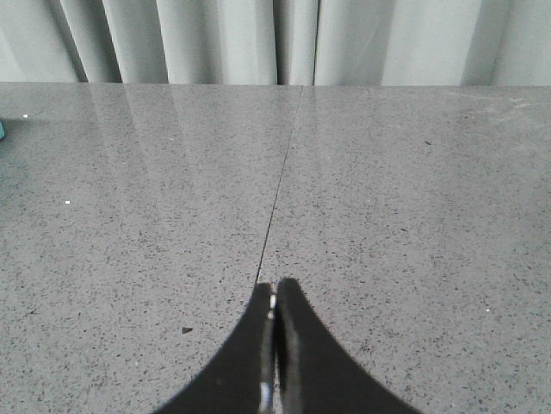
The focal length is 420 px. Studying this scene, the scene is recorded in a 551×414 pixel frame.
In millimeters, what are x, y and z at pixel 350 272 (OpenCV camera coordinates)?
(63, 62, 345)

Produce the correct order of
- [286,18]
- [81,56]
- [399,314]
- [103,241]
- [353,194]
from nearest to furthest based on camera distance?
[399,314], [103,241], [353,194], [286,18], [81,56]

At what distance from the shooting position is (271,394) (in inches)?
2.57

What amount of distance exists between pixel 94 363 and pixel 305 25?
536 millimetres

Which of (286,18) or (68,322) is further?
(286,18)

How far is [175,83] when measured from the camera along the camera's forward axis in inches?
28.88

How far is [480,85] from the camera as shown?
653 millimetres

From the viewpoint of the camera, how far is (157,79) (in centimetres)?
75.7

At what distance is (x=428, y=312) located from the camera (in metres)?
0.31

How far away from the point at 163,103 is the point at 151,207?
0.28 metres

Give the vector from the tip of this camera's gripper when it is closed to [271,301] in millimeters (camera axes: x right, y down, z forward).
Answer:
(-3, -7, -17)

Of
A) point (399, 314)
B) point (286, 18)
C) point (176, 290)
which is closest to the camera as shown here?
point (399, 314)

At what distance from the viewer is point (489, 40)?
625mm

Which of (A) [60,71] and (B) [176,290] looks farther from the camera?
(A) [60,71]

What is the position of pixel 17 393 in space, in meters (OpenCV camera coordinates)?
(-0.163, 0.125, 0.272)

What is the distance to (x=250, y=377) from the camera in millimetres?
70

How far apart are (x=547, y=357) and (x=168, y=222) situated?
319 mm

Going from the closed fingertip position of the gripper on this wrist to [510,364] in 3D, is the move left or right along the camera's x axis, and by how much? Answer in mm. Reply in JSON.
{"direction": "right", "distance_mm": 149}

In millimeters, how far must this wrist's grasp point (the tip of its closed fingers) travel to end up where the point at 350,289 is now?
225

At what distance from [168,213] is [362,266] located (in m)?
0.20

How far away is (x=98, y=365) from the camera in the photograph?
28.6 cm

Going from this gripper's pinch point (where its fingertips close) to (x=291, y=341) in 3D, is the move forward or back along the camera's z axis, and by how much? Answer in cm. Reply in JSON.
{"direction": "back", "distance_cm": 3.4}

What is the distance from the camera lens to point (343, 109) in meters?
0.61

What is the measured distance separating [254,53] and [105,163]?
30.4 cm

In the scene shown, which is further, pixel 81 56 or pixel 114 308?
pixel 81 56

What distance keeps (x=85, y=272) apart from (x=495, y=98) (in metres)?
0.57

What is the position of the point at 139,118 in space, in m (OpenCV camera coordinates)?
(-0.192, -0.113, 0.615)
